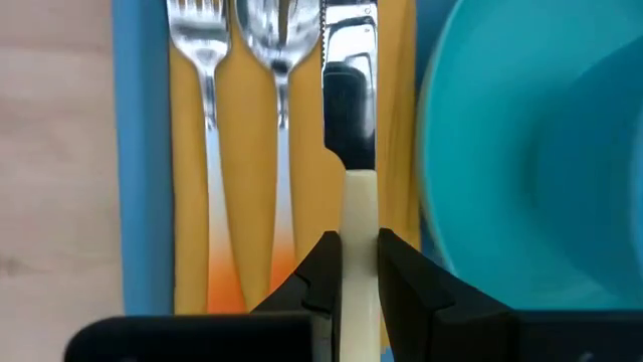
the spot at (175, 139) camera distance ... 13 cm.
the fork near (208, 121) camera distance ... 14 cm.
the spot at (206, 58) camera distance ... 14 cm.
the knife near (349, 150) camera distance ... 10 cm.
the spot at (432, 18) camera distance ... 17 cm.
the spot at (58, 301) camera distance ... 13 cm.
